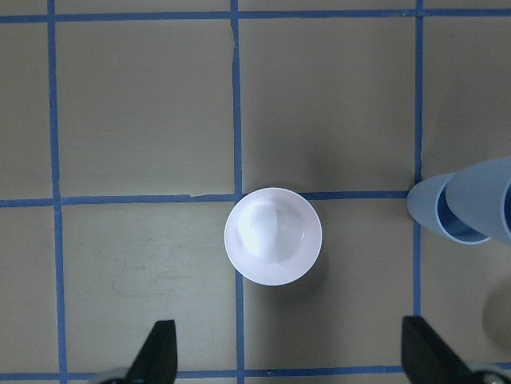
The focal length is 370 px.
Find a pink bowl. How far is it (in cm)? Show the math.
Position in the image: (273, 236)
Edge pixels: (273, 187), (273, 286)
Size in pixels = 286 - 187 = 99 px
Physical size ~ 12.2 cm
Distance = focal length * physical size / size in pixels = 370 * 12.2 / 99 = 45.6 cm
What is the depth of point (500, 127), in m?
0.486
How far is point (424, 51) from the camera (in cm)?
47.6
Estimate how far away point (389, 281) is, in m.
0.501
